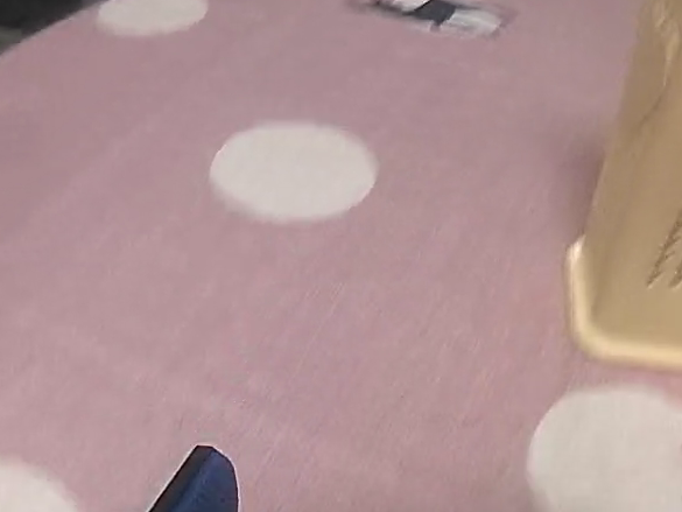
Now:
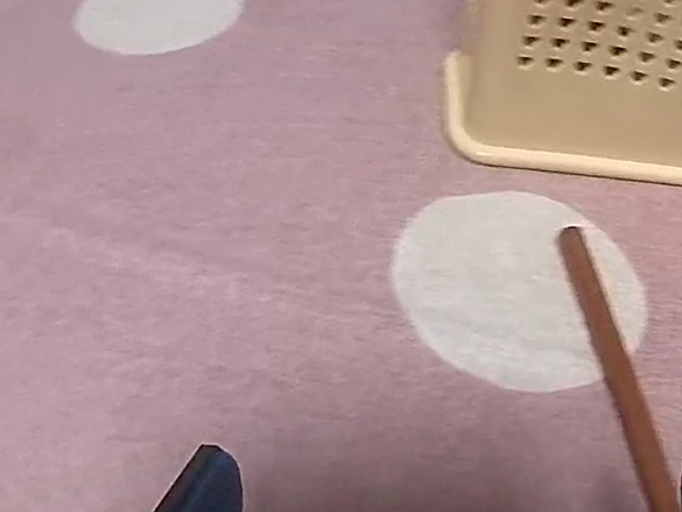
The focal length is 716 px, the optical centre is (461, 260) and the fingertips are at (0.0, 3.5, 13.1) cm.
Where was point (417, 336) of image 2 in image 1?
out of view
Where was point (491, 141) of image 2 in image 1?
[612, 338]
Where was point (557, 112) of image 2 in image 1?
[673, 318]
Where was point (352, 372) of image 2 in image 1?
out of view
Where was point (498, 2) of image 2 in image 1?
[636, 226]
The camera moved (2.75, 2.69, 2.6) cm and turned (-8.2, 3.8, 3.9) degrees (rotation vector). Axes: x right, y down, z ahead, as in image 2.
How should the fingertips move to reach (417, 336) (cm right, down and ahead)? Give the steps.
Match in image 1: out of view, so can't triangulate
Estimated depth ≈ 17.8 cm
Right of the camera = (x − centre x) × depth ÷ focal length = (417 − 461) × 17.8 ÷ 716 = -1.1 cm
Down from the camera = (y − centre y) × depth ÷ focal length = (336 − 260) × 17.8 ÷ 716 = 1.9 cm
Offset = (right, down, depth) − fingertips = (-1.1, 1.9, 17.8) − (0.0, 3.5, 13.1) = (-1.1, -1.6, 4.7) cm
If I closed now, would that point be between the fingertips? no
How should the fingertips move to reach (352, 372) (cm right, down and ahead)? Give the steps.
Match in image 1: out of view, so can't triangulate
Estimated depth ≈ 16.8 cm
Right of the camera = (x − centre x) × depth ÷ focal length = (352 − 461) × 16.8 ÷ 716 = -2.6 cm
Down from the camera = (y − centre y) × depth ÷ focal length = (372 − 260) × 16.8 ÷ 716 = 2.6 cm
Offset = (right, down, depth) − fingertips = (-2.6, 2.6, 16.8) − (0.0, 3.5, 13.1) = (-2.6, -0.9, 3.7) cm
If I closed now, would that point be between the fingertips? no
